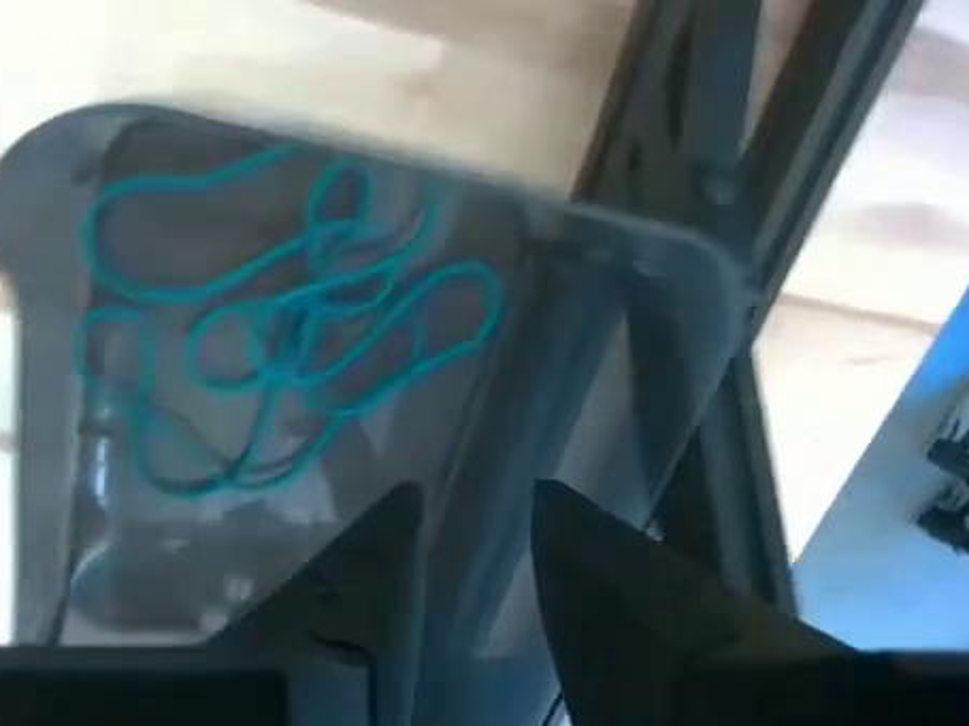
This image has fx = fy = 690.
- Looking down the gripper's axis, how far ahead of the tips is the bin near <73, 194>?
- Approximately 82 mm.
- Move the end effector until it points at the bin near <73, 194> — how far in each direction, sideways and vertical?
- The offset is 96 mm to the left and 40 mm up.
